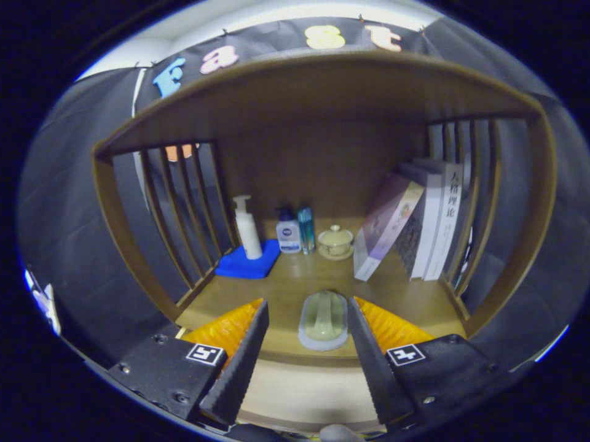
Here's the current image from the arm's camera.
the wooden countertop at pixel (294,282) camera distance: 16 inches.
camera depth of the blue cloth at pixel (245,264): 18 inches.
the white pump bottle at pixel (248,230) depth from viewpoint: 19 inches.
the wooden countertop at pixel (294,282) ↔ the white pump bottle at pixel (248,230) distance: 7 inches.
the small bottle at pixel (288,234) observed depth: 20 inches.
direct distance the blue cloth at pixel (245,264)–the saucer at pixel (335,258): 8 inches.
